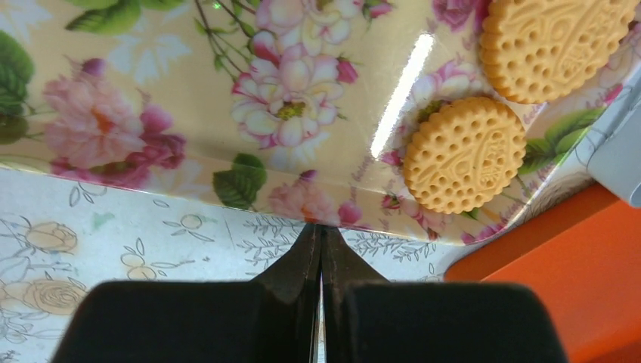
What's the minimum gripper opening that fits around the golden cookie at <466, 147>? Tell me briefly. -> The span of the golden cookie at <466, 147> from edge to edge is 0.05 metres.
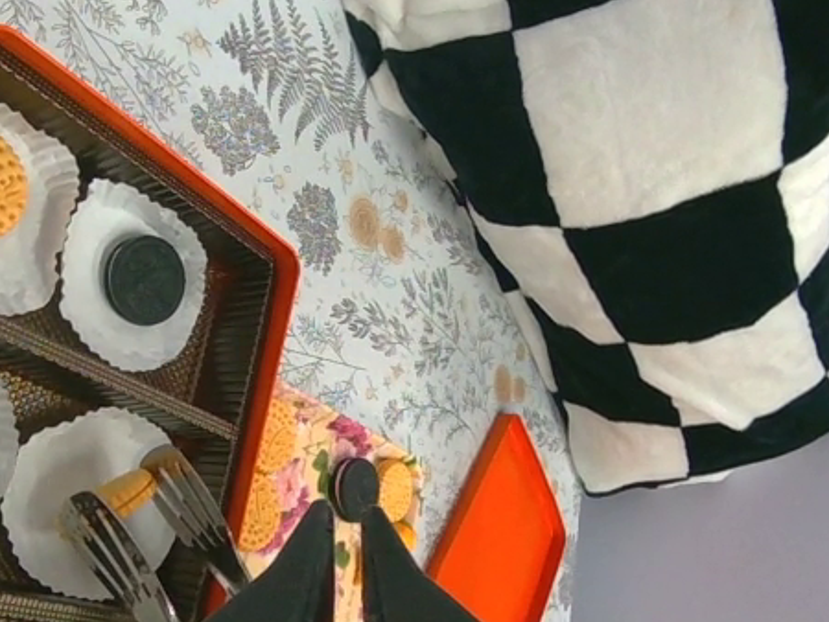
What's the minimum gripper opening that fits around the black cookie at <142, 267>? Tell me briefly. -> The span of the black cookie at <142, 267> from edge to edge is 0.04 metres.
